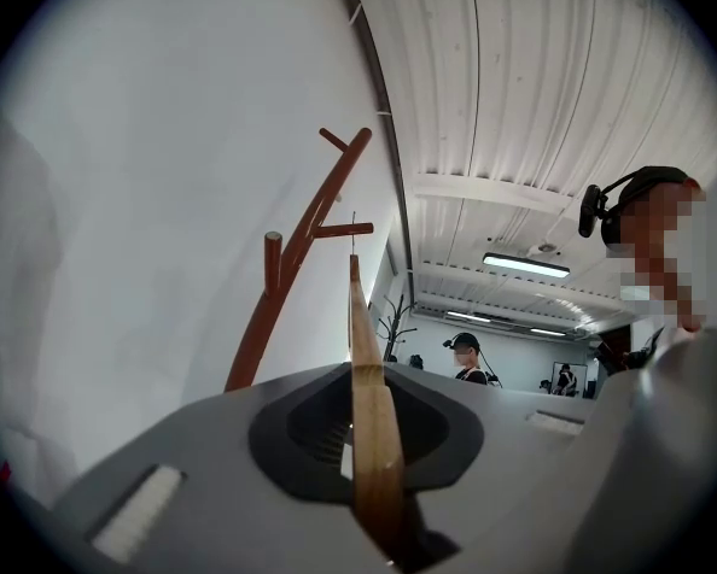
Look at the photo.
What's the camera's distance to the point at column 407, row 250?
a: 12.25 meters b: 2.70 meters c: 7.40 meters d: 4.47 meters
b
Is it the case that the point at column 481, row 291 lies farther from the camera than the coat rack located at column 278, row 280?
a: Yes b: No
a
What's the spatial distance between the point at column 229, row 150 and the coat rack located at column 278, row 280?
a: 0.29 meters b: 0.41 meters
b
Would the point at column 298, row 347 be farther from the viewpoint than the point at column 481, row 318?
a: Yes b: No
b
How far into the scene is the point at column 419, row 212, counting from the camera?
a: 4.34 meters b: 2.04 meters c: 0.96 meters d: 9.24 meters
b
